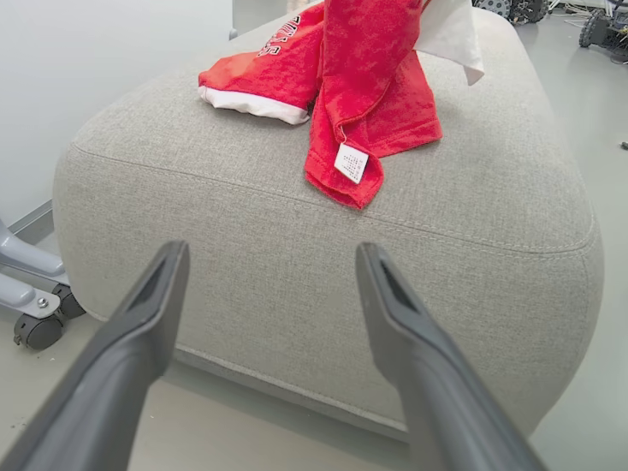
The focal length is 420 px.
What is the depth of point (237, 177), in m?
0.388
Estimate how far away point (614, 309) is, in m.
0.720
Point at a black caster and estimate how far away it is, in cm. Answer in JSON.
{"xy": [37, 330], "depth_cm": 62.8}
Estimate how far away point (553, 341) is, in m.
0.339
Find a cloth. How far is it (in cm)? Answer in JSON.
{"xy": [333, 64], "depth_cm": 36.6}
